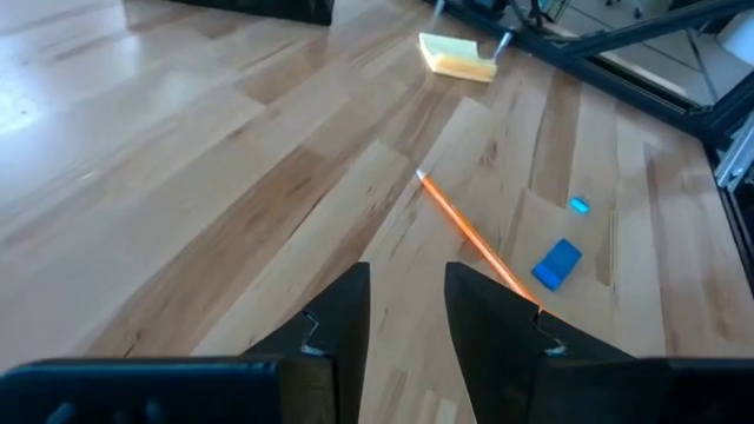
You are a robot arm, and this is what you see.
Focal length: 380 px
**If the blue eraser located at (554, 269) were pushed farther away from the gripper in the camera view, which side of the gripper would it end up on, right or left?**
right

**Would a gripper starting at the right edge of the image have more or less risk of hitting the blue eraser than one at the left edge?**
more

